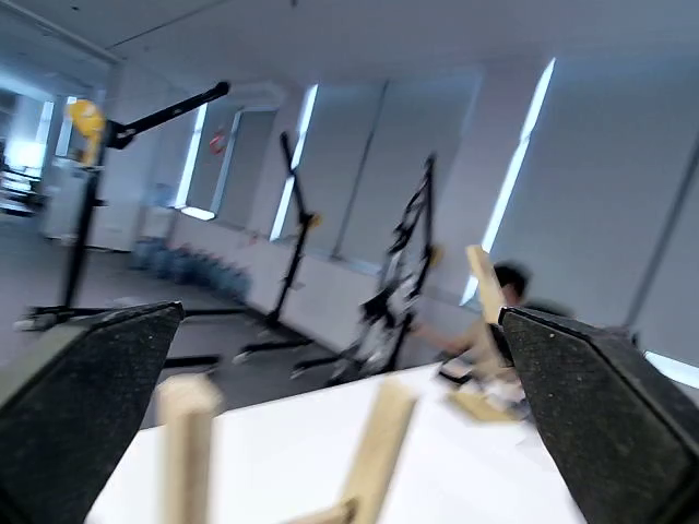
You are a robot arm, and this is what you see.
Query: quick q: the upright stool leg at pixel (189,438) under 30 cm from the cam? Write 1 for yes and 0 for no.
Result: 1
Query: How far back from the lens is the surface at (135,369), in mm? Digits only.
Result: 78
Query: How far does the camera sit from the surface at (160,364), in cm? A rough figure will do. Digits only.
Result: 9
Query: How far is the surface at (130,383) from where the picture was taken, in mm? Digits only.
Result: 75
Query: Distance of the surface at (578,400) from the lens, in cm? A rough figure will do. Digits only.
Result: 7
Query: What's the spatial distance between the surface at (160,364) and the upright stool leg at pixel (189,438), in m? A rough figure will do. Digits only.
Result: 0.10
